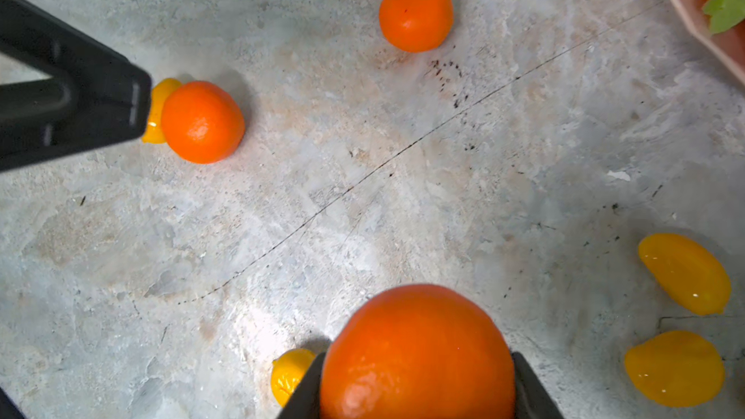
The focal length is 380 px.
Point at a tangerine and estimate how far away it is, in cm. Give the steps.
Pixel: (418, 368)
Opposite edges: (320, 391), (515, 391)
Size in the image = 515 − 320 = 195 px
Actual size ≈ 4.0 cm
Depth = focal length × actual size / size in the image = 380 × 4.0 / 195 = 7.8 cm
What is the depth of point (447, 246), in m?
0.206
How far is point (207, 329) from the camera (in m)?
0.211
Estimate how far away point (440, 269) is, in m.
0.204
